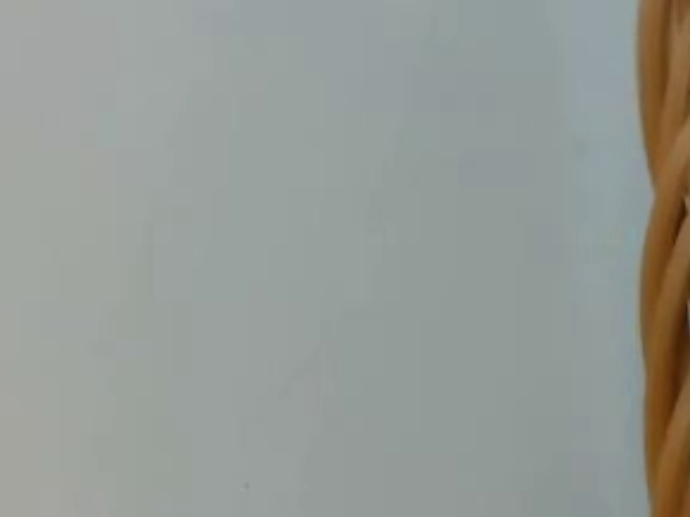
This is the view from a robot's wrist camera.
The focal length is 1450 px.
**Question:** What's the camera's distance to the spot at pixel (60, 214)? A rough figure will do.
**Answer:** 29 centimetres.

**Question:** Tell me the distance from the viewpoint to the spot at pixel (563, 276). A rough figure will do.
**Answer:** 35 centimetres.

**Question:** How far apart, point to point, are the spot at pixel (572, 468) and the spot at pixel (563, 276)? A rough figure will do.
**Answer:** 5 centimetres.

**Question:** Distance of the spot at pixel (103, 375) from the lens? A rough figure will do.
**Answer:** 29 centimetres.

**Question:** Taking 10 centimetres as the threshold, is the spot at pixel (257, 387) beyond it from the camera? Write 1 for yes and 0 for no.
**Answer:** 1

